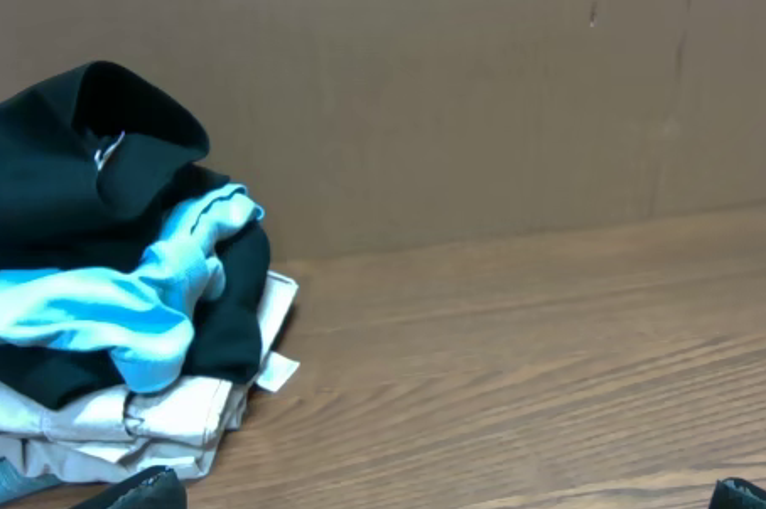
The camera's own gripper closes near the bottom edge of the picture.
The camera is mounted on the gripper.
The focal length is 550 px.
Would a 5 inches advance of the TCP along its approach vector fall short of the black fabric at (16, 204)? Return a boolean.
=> true
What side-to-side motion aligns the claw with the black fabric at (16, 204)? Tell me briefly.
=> 9.6 inches to the left.
